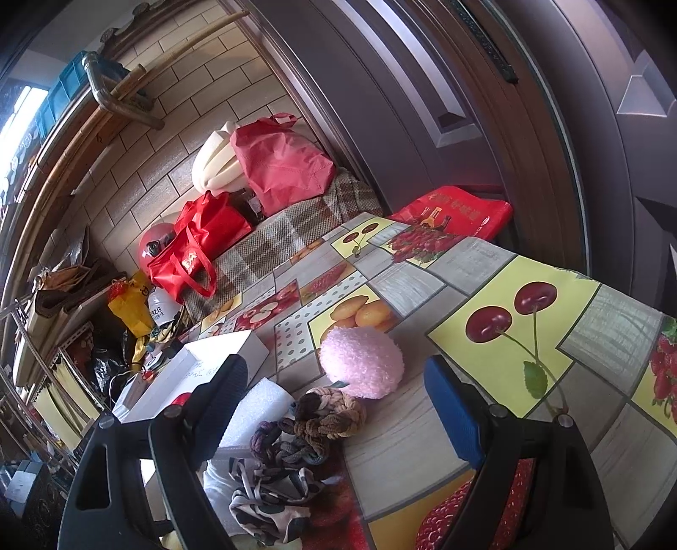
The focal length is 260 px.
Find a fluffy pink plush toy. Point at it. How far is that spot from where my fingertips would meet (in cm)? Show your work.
Where the fingertips would meet: pixel (337, 359), depth ≈ 12.9 cm
Fluffy pink plush toy: pixel (363, 358), depth ≈ 17.2 cm
Ahead = object depth - fingertip depth = 17.2 - 12.9 = 4.3 cm
Right of the fingertips ≈ 1.8 cm
Down from the fingertips ≈ 1.2 cm
Straight-line distance = √(ahead² + right² + down²) = √(4.3² + 1.8² + 1.2²) = 4.8 cm
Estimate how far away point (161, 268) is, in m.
0.775
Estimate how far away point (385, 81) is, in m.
0.592
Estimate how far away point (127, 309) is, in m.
0.835
